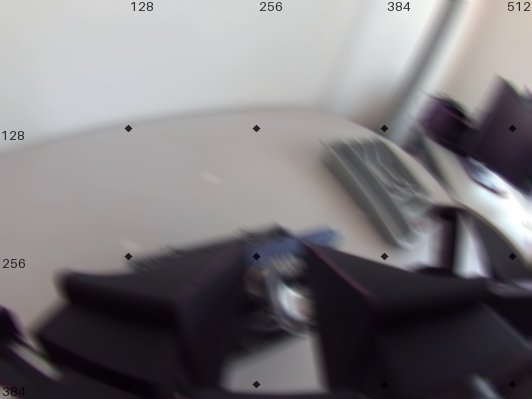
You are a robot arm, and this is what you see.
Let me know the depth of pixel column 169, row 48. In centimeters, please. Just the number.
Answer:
51.5
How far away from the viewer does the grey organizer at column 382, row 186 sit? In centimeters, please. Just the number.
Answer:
60.7
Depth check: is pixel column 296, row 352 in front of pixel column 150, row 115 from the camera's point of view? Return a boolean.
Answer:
True
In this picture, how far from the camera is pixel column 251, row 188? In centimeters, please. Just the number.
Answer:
55.9
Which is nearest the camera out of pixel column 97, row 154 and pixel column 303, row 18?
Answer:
pixel column 97, row 154
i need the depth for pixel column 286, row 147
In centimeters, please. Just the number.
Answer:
69.5
